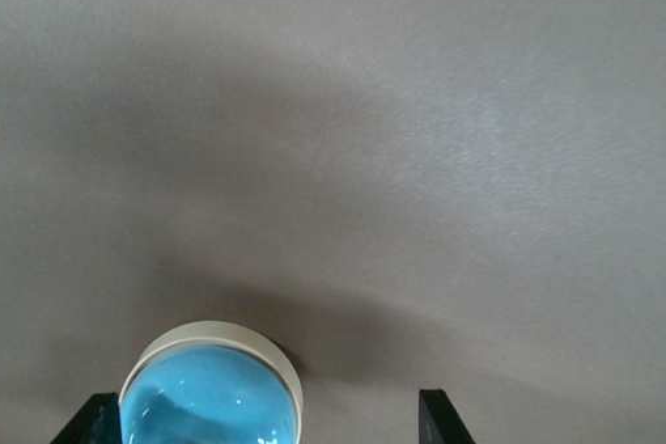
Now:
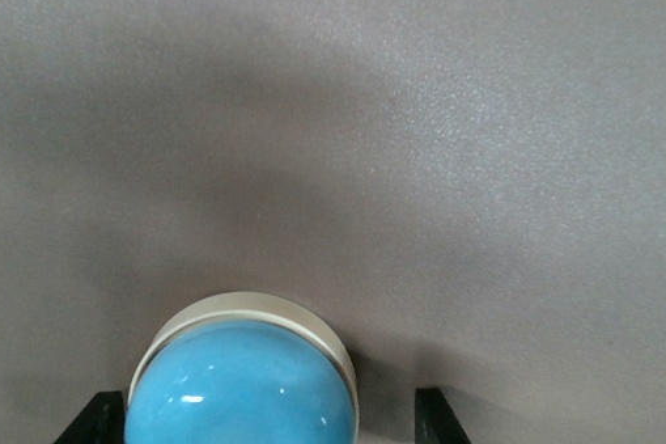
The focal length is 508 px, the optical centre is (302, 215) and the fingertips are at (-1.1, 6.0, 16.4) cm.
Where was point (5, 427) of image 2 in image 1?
[26, 422]
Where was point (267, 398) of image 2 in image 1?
[223, 406]
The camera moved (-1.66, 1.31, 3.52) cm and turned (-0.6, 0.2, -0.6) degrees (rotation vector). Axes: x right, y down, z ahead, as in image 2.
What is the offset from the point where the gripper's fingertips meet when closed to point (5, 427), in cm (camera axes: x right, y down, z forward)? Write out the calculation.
Same point in image 1: (26, 422)
Lens distortion: small, but the point shifts too little to triangulate reliably
Estimated depth ≈ 15.4 cm
Right of the camera = (x - centre x) × depth / focal length = (5 - 302) × 15.4 / 508 = -9.0 cm
Down from the camera = (y - centre y) × depth / focal length = (427 - 215) × 15.4 / 508 = 6.4 cm
Offset = (right, down, depth) - fingertips = (-9.0, 6.4, 15.4) - (-1.1, 6.0, 16.4) = (-7.9, 0.4, -1.0) cm
If I closed now, would that point be between the fingertips? no
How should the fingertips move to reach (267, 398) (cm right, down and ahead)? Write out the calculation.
Same point in image 1: (223, 406)
Lens distortion: small
With the camera's turn undone = (223, 406) rotated by (0.6, -0.2, 0.6) degrees = (220, 399)
Shift in x = 220 - 267 = -47 px
Pixels from centre = 220 - 302 = -82 px
Depth = (focal length × move right - pixels from centre × move ahead) / shift = (508 × (-1.66) - (-82) × 3.52) / (-47) = (-843.28 - (-288.64)) / (-47) = -554.64 / (-47) = 11.8 cm
Right of the camera = (x - centre x) × depth / focal length = (267 - 302) × 11.8 / 508 = -0.8 cm
Down from the camera = (y - centre y) × depth / focal length = (398 - 215) × 11.8 / 508 = 4.3 cm
Offset = (right, down, depth) - fingertips = (-0.8, 4.3, 11.8) - (-1.1, 6.0, 16.4) = (0.3, -1.7, -4.6) cm
If I closed now, would that point be between the fingertips? no
